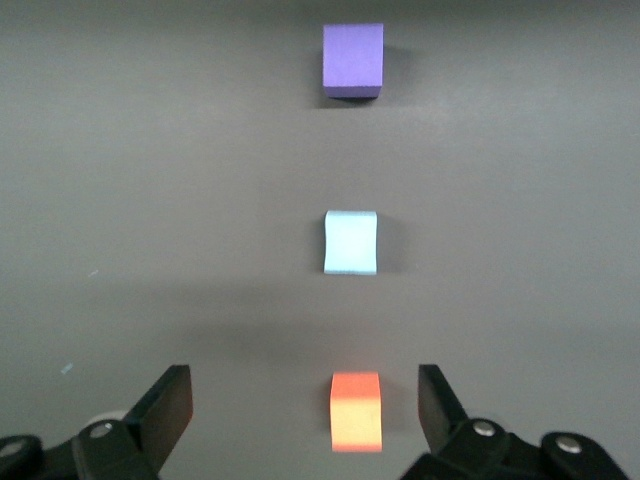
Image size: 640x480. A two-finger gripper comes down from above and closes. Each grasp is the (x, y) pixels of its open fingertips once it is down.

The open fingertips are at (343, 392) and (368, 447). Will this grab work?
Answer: No

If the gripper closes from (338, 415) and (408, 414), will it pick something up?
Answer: No

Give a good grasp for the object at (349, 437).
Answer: [[324, 408], [388, 409]]

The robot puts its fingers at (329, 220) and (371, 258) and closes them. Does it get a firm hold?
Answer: No

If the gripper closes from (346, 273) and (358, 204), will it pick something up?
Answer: Yes

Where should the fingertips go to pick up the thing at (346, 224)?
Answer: [[319, 240], [382, 241]]

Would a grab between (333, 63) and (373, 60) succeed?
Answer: No

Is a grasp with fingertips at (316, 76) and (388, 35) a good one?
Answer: Yes

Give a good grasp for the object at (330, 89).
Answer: [[317, 65], [390, 64]]

